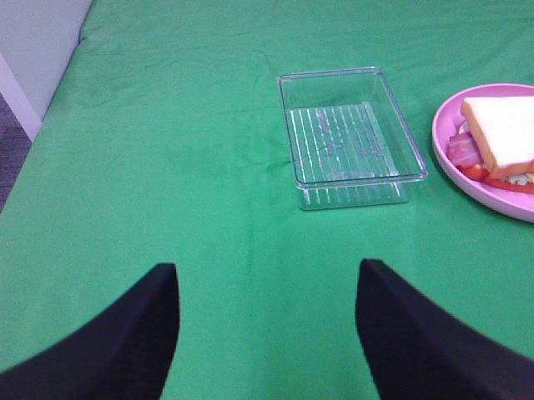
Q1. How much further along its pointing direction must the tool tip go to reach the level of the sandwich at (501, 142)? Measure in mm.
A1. roughly 309 mm

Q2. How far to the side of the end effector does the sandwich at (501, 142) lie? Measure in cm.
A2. 24.8 cm to the right

